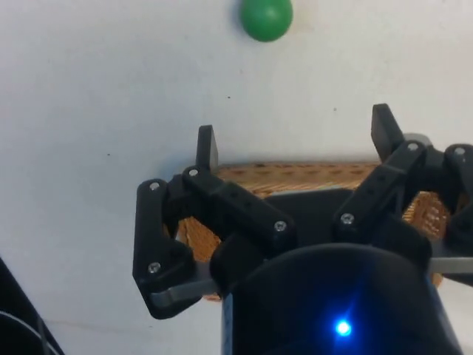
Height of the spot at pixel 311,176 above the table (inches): 1.2
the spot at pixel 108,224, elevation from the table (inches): 0.0
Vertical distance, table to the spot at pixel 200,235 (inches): 1.7
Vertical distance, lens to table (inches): 15.3
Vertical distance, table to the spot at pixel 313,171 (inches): 0.8
